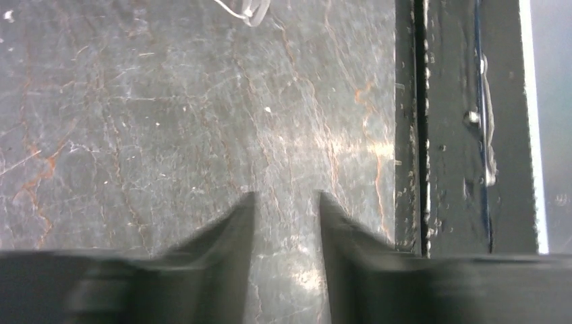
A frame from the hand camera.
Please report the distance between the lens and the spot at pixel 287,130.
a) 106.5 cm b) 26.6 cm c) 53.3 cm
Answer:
b)
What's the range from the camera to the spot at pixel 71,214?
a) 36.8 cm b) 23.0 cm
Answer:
b)
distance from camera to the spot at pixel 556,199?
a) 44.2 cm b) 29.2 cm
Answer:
b)
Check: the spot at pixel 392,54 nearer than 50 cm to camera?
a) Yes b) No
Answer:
a)
